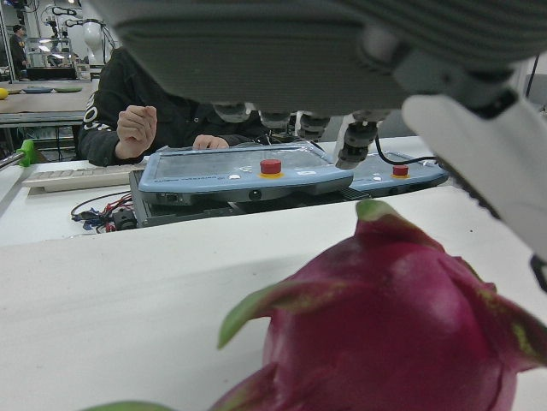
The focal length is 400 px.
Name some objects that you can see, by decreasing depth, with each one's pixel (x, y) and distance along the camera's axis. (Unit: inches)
- white keyboard: [55, 181], 30.3 in
- pink dragon fruit: [384, 318], 4.9 in

